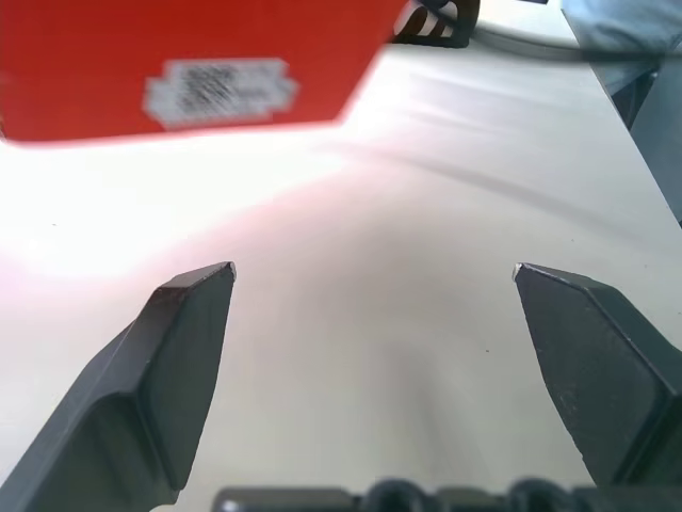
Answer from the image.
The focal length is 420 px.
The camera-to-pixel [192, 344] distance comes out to 0.075 metres.
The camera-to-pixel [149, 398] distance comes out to 0.060 metres.
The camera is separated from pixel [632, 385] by 0.064 metres.
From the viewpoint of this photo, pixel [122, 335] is 0.066 metres away.
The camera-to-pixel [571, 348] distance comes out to 0.079 metres.
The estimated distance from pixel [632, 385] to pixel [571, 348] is 0.015 metres.
